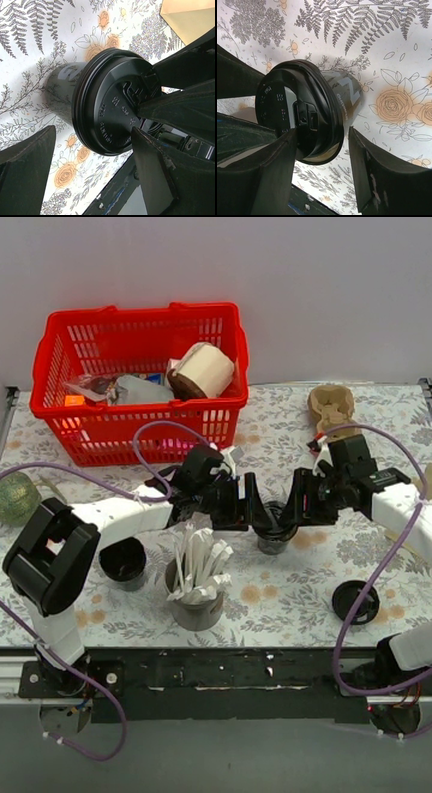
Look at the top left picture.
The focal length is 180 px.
The z-distance from the camera to the cup @ <103, 103> is 5 in.
